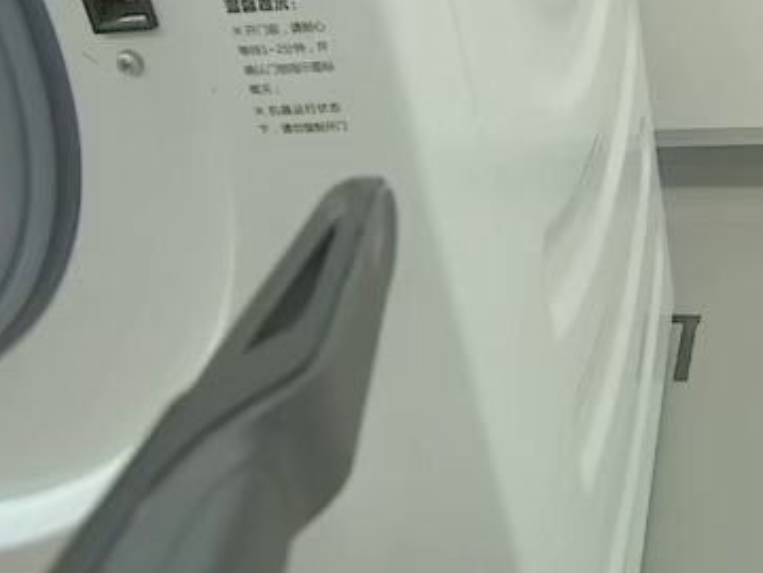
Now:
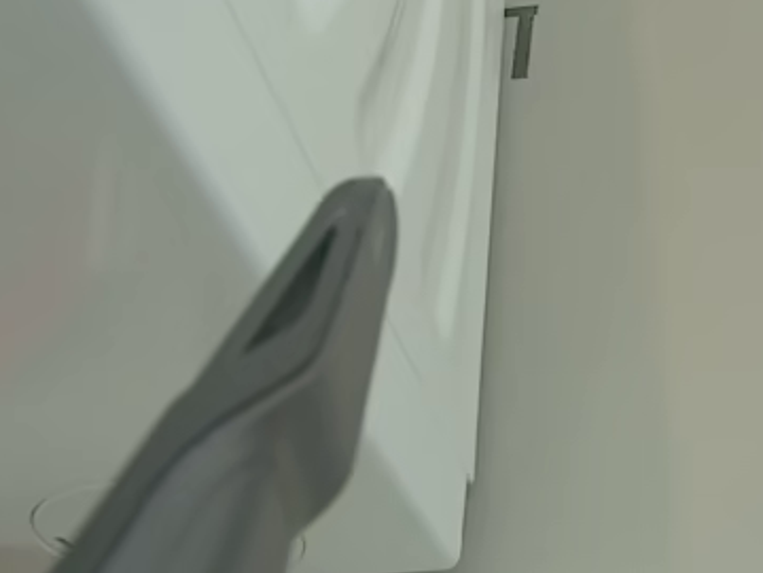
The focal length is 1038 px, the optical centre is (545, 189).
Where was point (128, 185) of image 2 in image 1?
[436, 447]
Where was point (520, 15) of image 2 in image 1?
[685, 322]
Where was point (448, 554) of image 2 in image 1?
out of view
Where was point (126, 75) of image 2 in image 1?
[464, 370]
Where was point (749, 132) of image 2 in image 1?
out of view
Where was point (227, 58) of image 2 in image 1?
[515, 359]
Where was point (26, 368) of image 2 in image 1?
out of view
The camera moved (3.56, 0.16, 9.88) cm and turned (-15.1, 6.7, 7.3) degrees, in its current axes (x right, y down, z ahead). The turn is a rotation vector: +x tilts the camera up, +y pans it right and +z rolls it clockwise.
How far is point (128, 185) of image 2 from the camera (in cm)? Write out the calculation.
Same point in image 1: (436, 447)
Lens distortion: small
Corrected for the turn = (436, 447) rotated by (15.1, -6.7, -7.3) degrees = (332, 190)
Shift in x = 332 - 128 = 204 px
Pixels from centre = 332 - 545 = -213 px
Depth = (focal length × move right - pixels from centre × move ahead) / shift = (1038 × 3.56 - (-213) × 9.88) / 204 = (3695.28 - (-2104.44)) / 204 = 5799.72 / 204 = 28.4 cm
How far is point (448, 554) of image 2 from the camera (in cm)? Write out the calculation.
Same point in image 1: out of view, so can't triangulate
Estimated depth ≈ 46.9 cm
